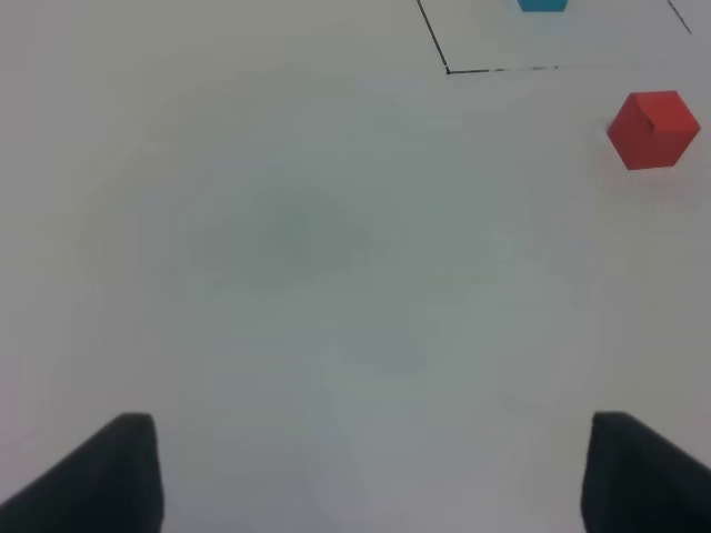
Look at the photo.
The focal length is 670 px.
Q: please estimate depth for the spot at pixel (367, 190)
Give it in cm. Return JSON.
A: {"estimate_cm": 46.5}
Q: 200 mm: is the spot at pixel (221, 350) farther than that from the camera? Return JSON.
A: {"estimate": true}
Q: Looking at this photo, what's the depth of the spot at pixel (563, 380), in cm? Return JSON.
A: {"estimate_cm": 39.4}
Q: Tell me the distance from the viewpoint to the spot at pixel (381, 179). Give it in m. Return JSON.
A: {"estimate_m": 0.473}
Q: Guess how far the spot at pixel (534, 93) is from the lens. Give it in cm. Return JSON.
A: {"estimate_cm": 53.9}
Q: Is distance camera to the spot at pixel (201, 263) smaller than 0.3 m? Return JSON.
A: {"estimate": false}
